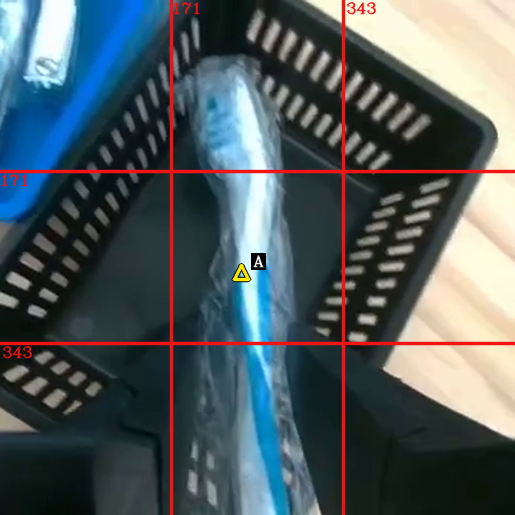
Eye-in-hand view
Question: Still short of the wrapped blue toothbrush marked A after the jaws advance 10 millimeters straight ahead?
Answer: yes

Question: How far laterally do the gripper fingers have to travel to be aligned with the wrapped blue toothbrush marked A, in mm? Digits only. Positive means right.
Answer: -1

